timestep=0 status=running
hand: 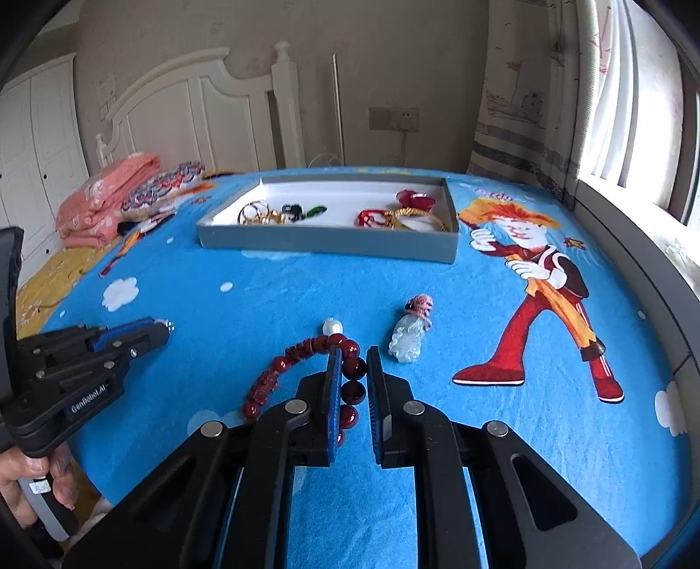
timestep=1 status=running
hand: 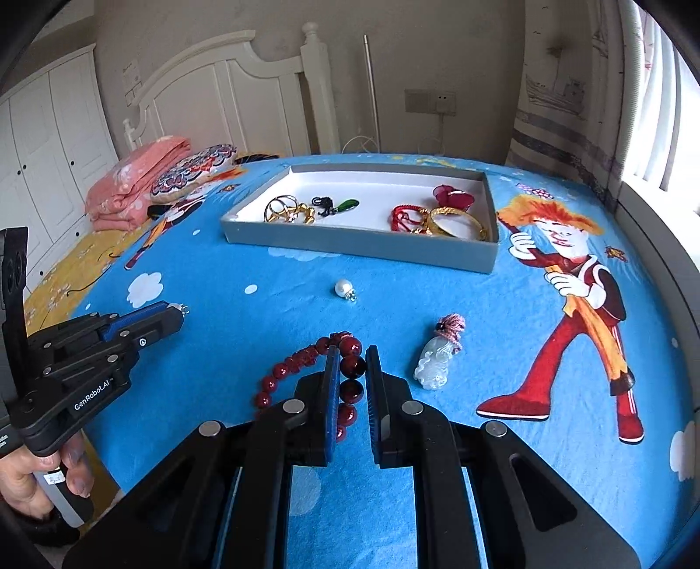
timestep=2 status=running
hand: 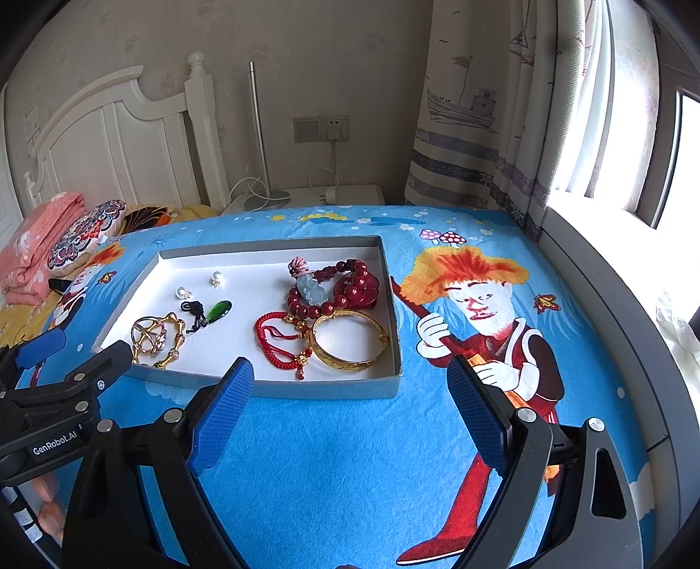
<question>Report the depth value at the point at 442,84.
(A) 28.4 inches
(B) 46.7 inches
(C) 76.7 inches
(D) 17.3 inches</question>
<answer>D</answer>
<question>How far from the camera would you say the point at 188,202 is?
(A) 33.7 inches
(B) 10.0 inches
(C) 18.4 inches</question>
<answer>A</answer>
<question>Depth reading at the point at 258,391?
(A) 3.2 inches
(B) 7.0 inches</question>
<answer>B</answer>
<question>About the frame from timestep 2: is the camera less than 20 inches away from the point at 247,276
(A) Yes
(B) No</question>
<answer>A</answer>
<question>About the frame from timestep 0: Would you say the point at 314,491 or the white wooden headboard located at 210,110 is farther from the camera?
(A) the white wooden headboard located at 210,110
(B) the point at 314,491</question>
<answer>A</answer>
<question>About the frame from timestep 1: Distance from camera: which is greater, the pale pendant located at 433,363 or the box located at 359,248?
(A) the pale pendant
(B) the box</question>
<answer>B</answer>
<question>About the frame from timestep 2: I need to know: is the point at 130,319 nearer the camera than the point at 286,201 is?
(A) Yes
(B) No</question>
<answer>A</answer>
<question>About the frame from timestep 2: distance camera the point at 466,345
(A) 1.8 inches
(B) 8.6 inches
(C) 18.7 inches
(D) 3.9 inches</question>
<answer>B</answer>
